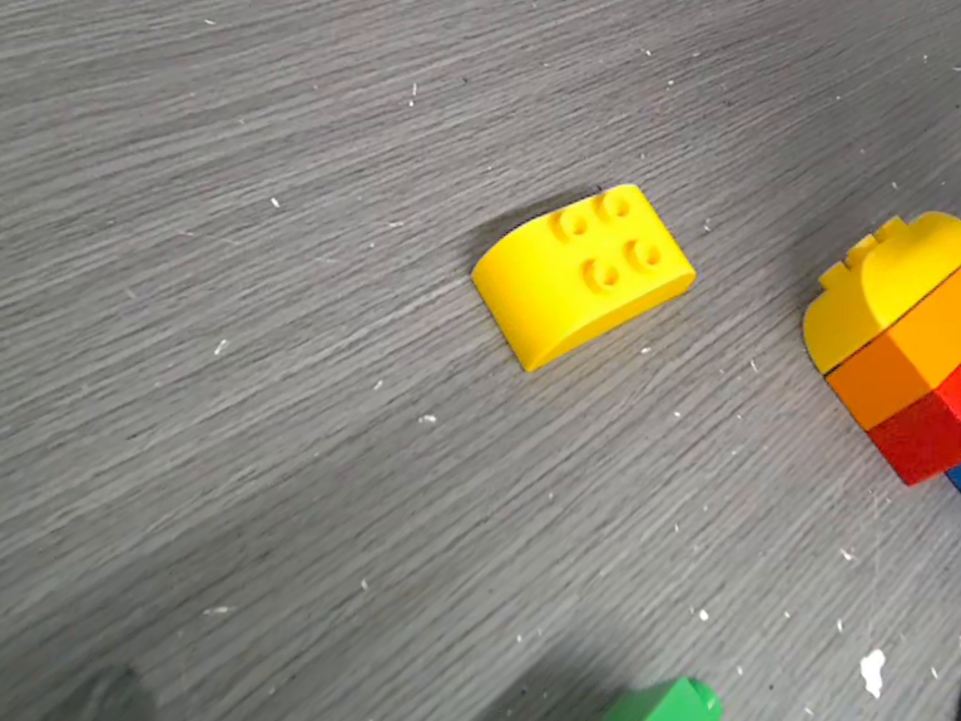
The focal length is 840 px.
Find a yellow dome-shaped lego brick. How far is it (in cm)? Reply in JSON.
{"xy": [906, 258], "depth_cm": 25.5}
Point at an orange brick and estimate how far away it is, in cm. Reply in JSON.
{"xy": [897, 369], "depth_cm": 24.2}
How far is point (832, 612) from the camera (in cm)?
22.5
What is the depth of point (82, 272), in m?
0.20
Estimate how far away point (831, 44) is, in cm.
36.9
